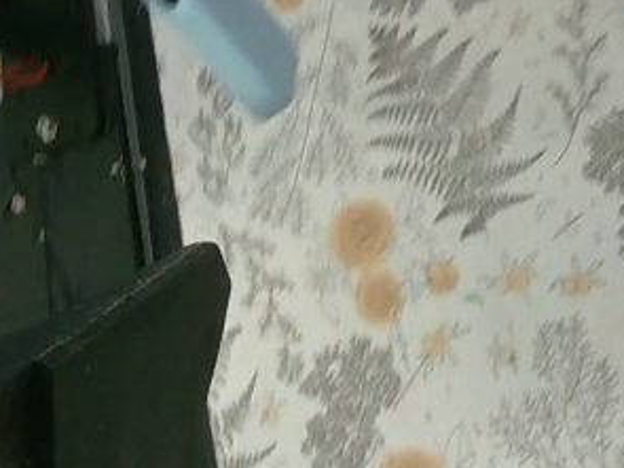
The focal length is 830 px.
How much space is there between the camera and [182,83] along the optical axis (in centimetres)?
57.4

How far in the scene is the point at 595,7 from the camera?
479 millimetres

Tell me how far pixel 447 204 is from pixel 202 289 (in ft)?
1.169

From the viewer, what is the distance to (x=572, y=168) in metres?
0.464

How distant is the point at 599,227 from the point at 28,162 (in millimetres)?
382

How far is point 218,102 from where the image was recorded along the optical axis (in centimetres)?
56.0

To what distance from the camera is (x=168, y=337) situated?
0.130 metres

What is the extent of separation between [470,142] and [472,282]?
85 millimetres

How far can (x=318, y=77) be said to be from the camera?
53.8cm

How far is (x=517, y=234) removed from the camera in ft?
1.534

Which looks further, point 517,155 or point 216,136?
point 216,136

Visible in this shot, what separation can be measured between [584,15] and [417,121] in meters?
0.122

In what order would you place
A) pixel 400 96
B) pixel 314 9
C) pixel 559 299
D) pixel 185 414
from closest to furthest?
pixel 185 414 < pixel 559 299 < pixel 400 96 < pixel 314 9

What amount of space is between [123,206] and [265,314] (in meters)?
0.126

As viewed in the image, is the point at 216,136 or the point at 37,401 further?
the point at 216,136

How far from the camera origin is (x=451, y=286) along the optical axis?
0.475m

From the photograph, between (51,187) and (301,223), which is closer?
(301,223)

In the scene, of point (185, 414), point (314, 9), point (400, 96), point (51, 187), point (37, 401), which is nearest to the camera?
point (37, 401)

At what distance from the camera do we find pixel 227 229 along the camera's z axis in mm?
537

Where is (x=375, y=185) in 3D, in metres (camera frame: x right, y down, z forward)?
(0.039, -0.030, 0.507)

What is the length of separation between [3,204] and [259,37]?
394 mm

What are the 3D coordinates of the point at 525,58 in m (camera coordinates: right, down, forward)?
(0.130, -0.107, 0.488)

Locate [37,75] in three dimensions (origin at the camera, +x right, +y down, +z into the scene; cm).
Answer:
(-18.9, -11.2, 61.0)
